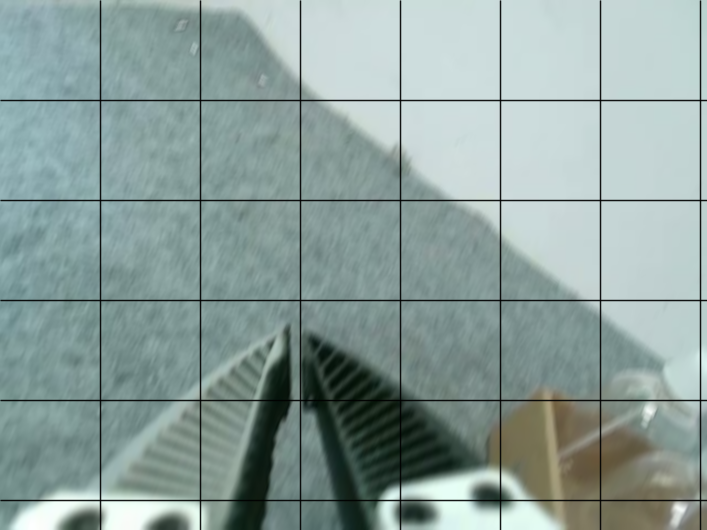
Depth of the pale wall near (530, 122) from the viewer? 42.6 centimeters.
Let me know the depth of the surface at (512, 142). 44.0 centimeters.
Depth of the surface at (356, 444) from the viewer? 9.4 centimeters.
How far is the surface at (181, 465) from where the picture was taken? 8.5 centimeters.
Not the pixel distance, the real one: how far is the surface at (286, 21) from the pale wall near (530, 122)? 23.1 centimeters.
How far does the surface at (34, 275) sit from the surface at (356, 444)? 18.8 centimeters.
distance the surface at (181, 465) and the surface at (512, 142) 41.8 centimeters.
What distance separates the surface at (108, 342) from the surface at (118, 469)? 15.2 centimeters.
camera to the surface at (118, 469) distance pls 8.3 centimeters.
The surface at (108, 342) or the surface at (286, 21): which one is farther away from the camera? The surface at (286, 21).
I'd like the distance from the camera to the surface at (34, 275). 22.0 centimeters.
